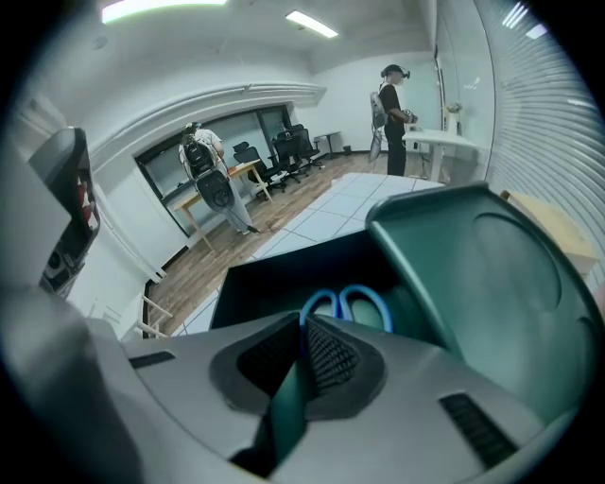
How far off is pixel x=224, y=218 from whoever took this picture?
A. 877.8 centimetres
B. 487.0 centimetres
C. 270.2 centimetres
C. 270.2 centimetres
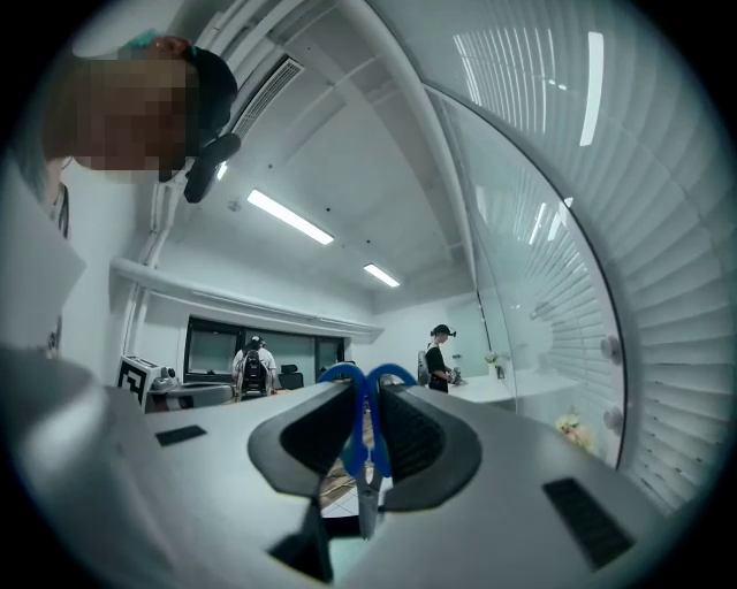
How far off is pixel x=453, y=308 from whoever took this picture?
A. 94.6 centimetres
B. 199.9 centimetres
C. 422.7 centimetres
C. 422.7 centimetres
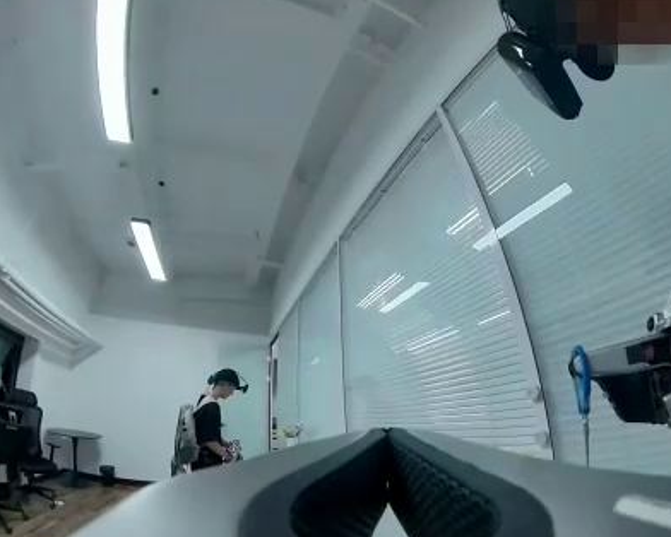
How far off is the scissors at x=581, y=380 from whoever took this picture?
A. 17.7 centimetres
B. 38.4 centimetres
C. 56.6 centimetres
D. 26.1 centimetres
A. 17.7 centimetres
